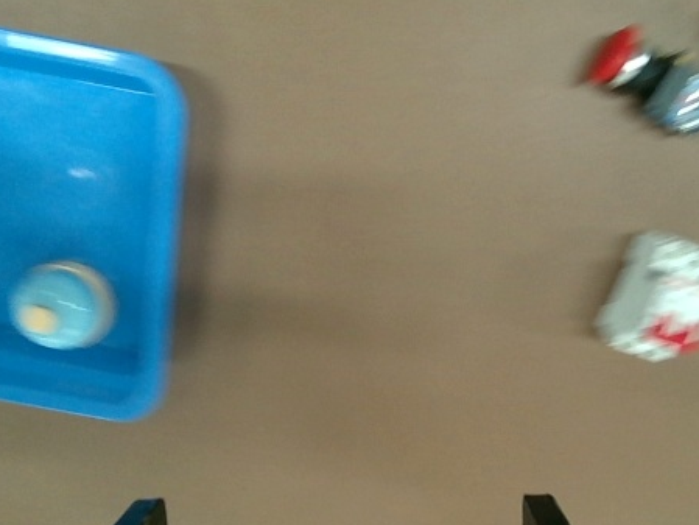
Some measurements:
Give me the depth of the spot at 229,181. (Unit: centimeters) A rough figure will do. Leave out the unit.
44
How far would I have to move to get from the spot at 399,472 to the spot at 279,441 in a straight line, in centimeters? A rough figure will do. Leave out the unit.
10
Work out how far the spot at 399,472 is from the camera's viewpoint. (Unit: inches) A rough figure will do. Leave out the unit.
19
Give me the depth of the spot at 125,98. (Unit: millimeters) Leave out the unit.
426
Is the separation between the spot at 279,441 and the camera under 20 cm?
Nope.
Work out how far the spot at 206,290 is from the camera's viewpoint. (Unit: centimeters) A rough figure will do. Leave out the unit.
46
